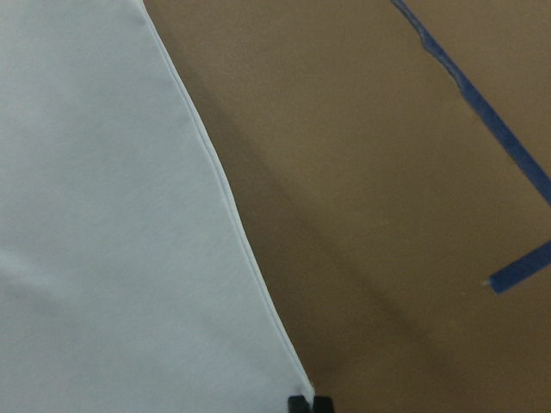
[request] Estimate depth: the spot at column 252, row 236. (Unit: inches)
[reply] Close to 9.0 in.
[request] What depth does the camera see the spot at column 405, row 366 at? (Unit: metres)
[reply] That's 0.202 m.
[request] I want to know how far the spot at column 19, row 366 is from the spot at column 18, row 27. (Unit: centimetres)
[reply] Best guess: 23.2 cm.
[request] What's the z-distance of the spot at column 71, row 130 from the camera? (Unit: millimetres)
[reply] It's about 256 mm away.
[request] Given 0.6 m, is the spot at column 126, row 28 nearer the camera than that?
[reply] yes
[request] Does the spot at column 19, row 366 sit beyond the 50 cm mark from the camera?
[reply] no
